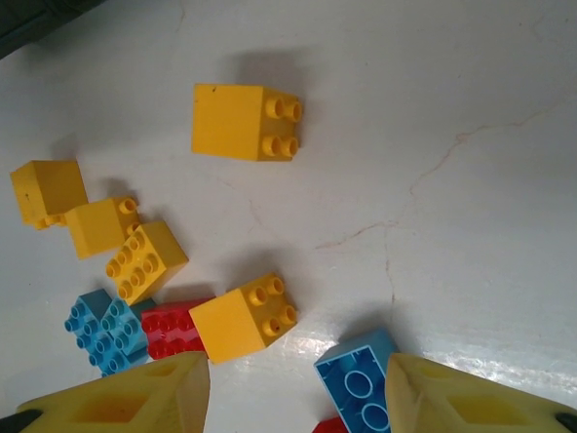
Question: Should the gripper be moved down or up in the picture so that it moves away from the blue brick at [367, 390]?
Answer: up

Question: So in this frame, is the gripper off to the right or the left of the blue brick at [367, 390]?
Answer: left

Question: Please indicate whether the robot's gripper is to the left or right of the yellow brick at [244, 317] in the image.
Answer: right

